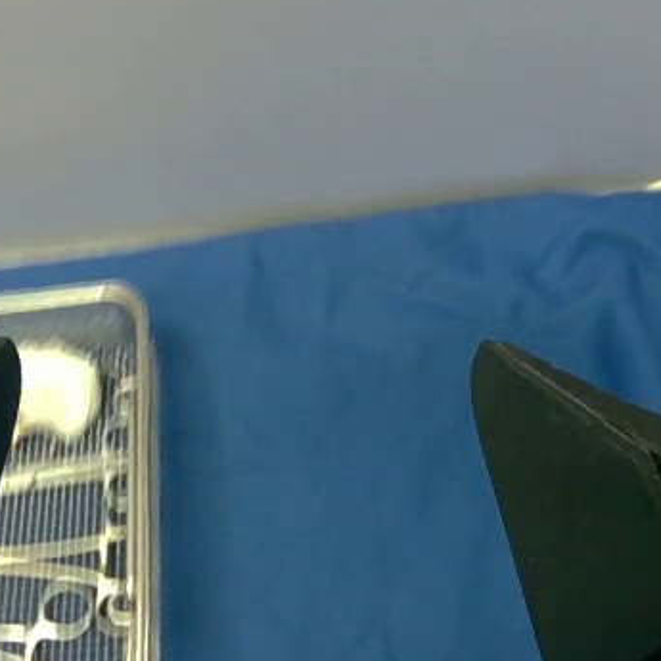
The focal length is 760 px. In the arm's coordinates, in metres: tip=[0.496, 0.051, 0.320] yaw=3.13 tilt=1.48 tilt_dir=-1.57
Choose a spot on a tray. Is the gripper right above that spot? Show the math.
Tray: pixel (60, 629)
Where the gripper would land: (311, 612)
Offset right in the image ≈ -0.134 m
Offset up in the image ≈ -0.009 m
Image right, in the arm's axes = (cos(yaw), sin(yaw)) = (cos(3.13), sin(3.13)) = (-1.000, 0.012)
Image up, in the arm's axes = (-sin(yaw), cos(yaw)) = (-0.012, -1.000)
Move = offset right × image right + offset up × image up = -0.134 × (-1.000, 0.012) + (-0.009) × (-0.012, -1.000) = (0.134, 0.007) m
New position = tip + move = (0.496, 0.051) + (0.134, 0.007) = (0.630, 0.058) m
Length of the move = √(0.134² + 0.007²) = 0.134 m
Lined up (within 0.02 m)? 0.134 ≥ 0.02, so no
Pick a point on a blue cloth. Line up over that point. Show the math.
Blue cloth: pixel (340, 575)
Where the gripper would land: (311, 612)
Offset right in the image ≈ 0.017 m
Offset up in the image ≈ 0.019 m
Image right, in the arm's axes = (cos(yaw), sin(yaw)) = (cos(3.13), sin(3.13)) = (-1.000, 0.012)
Image up, in the arm's axes = (-sin(yaw), cos(yaw)) = (-0.012, -1.000)
Move = offset right × image right + offset up × image up = 0.017 × (-1.000, 0.012) + 0.019 × (-0.012, -1.000) = (-0.017, -0.019) m
New position = tip + move = (0.496, 0.051) + (-0.017, -0.019) = (0.479, 0.032) m
Length of the move = √((-0.017)² + (-0.019)²) = 0.025 m
Lined up before the move (within 0.02 m)? 0.025 ≥ 0.02, so no
